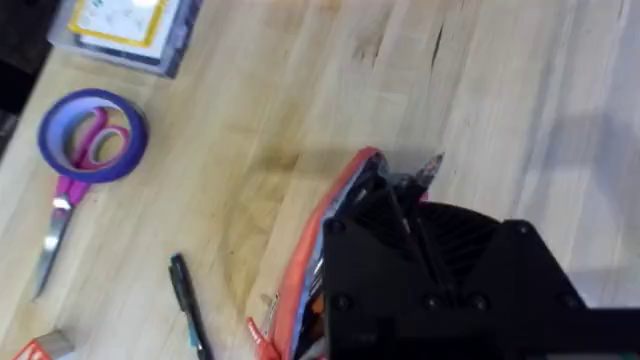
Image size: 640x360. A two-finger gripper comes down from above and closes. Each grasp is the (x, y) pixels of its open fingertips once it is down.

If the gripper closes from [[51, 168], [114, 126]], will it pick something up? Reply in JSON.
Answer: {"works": true}

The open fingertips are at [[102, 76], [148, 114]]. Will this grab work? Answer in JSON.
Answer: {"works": false, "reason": "slips"}

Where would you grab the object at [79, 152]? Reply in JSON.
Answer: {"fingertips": [[106, 154], [127, 86]]}

